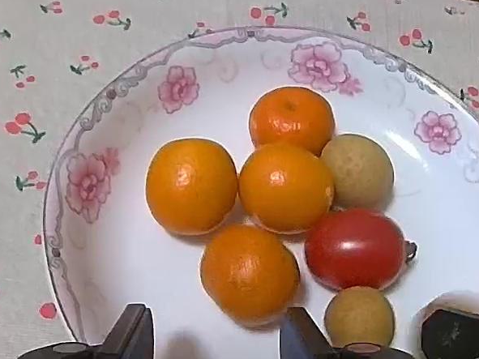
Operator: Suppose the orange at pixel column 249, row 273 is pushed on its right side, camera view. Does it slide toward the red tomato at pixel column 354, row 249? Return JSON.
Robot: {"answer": "no"}
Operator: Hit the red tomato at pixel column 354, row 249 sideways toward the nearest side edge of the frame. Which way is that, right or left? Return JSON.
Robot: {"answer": "right"}
